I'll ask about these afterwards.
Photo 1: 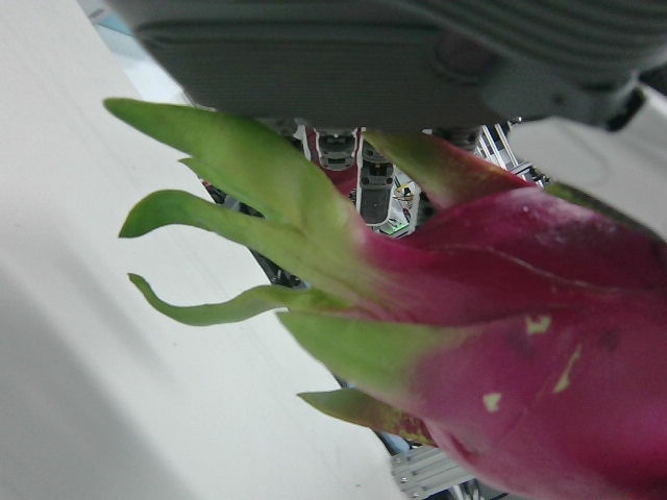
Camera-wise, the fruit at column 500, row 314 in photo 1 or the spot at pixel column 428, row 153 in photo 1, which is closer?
The fruit at column 500, row 314 in photo 1 is closer to the camera.
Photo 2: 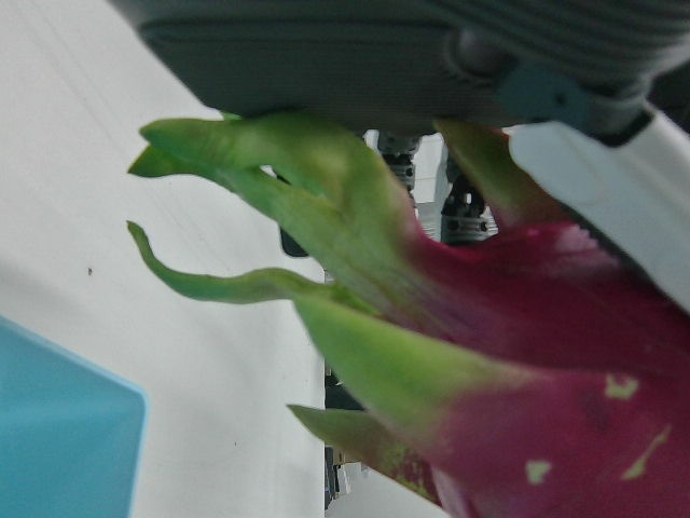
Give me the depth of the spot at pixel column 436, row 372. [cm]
About 9.3 cm.
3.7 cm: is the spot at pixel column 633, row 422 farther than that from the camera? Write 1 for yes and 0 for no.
1
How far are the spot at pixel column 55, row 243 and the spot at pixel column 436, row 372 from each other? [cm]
I get 36.8 cm.
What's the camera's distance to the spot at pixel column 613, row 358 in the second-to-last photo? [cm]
The camera is 8.8 cm from the spot at pixel column 613, row 358 in the second-to-last photo.
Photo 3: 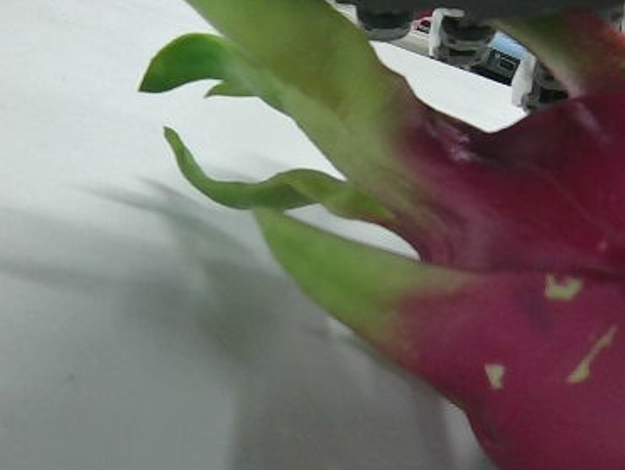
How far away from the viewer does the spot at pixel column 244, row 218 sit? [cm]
I'd estimate 26.1 cm.
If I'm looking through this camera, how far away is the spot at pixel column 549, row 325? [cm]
13.0 cm, roughly.
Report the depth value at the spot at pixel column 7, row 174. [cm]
It's about 23.8 cm away.
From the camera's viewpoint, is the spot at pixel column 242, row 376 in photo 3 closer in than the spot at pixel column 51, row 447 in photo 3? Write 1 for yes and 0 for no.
0
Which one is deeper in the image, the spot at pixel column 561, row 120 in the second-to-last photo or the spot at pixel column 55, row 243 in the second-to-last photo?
The spot at pixel column 55, row 243 in the second-to-last photo is the farther one.
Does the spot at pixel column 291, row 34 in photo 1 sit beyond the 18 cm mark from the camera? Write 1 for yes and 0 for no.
0
